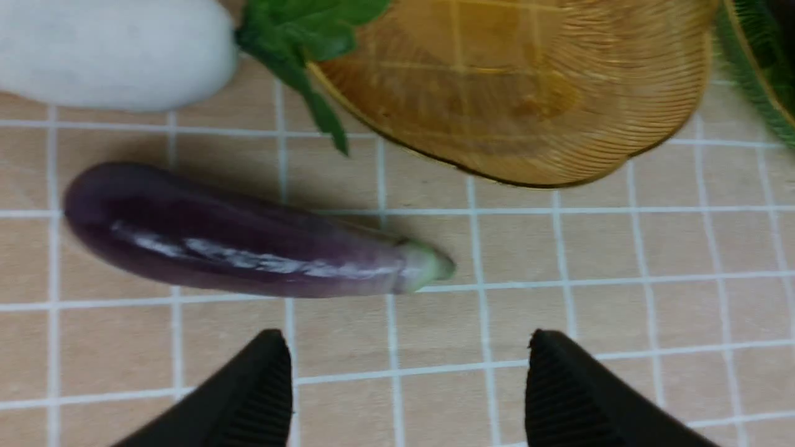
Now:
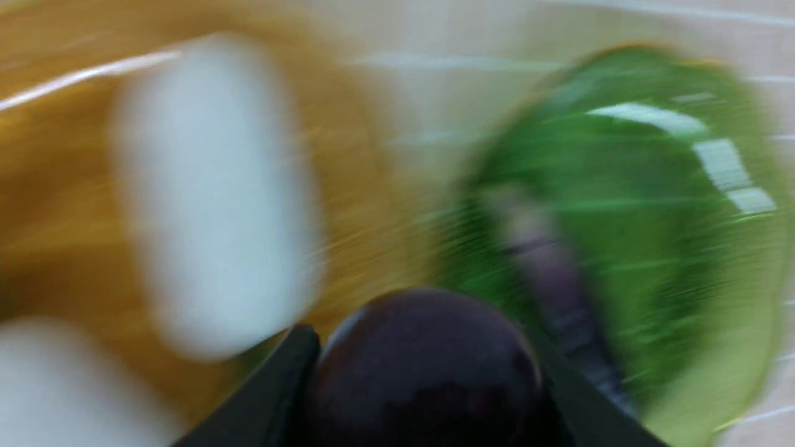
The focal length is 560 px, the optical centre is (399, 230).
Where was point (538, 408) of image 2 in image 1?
on the gripper
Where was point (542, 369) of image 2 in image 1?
on the gripper
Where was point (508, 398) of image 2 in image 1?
on the gripper
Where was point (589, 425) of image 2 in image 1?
on the gripper
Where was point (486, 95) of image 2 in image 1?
out of view
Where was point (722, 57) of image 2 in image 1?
out of view
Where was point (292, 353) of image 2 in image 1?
on the gripper
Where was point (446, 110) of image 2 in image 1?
out of view
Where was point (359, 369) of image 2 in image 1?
on the gripper
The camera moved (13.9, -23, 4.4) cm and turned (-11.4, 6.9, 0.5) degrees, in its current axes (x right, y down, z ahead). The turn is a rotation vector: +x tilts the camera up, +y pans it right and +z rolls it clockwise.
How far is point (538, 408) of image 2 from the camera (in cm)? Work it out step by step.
Match in image 1: it moves with the camera, so can't triangulate
Depth by eye: about 8.7 cm
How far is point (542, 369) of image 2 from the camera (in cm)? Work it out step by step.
Match in image 1: it moves with the camera, so can't triangulate
Depth by eye: about 9.6 cm
